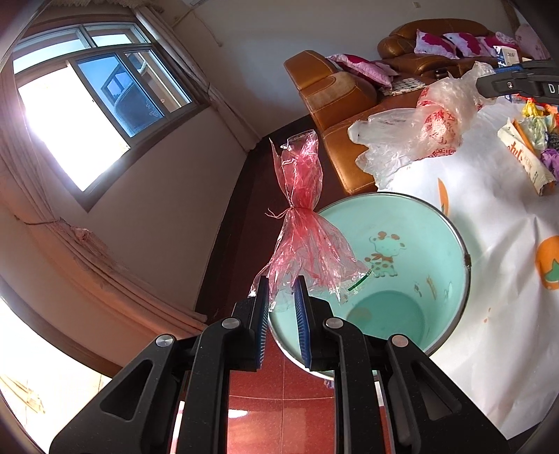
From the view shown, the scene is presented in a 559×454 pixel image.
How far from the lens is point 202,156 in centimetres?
165.8

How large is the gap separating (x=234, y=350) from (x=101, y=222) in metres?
1.04

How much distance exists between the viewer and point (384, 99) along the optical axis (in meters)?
0.98

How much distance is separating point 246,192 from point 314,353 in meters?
2.01

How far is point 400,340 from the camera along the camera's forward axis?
0.06 m

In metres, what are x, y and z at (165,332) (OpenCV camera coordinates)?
(-0.475, 0.427, 0.728)

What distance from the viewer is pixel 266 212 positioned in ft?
5.35

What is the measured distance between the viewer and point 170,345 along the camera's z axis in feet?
0.20

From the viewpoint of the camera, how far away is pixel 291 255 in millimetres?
132

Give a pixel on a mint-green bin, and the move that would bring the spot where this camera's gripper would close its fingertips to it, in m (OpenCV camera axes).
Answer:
[412, 258], offset (0.202, 0.010, 0.151)

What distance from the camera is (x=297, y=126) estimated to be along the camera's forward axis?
2.44 metres

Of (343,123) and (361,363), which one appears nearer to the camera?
(361,363)

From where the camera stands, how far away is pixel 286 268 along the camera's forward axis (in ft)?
0.43

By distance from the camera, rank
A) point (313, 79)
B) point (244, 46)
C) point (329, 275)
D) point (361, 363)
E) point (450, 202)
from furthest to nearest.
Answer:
point (244, 46)
point (313, 79)
point (450, 202)
point (329, 275)
point (361, 363)

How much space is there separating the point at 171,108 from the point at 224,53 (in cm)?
102.5

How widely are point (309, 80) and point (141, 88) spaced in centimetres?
135.4

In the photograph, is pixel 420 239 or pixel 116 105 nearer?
pixel 420 239

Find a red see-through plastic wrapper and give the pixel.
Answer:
(304, 224)

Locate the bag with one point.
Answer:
(419, 133)

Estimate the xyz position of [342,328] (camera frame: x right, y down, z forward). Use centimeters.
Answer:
(2.3, 3.7, 7.2)
